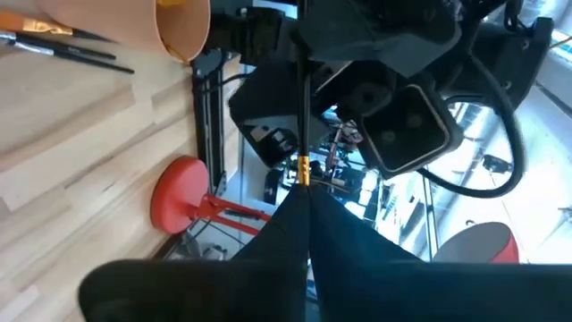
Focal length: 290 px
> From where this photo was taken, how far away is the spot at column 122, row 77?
35.2 centimetres.
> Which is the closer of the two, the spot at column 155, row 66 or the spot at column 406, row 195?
The spot at column 155, row 66.
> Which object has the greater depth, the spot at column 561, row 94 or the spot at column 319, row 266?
The spot at column 561, row 94.
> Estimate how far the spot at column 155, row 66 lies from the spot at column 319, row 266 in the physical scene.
40.4 centimetres.
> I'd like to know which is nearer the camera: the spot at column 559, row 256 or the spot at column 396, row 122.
The spot at column 396, row 122.
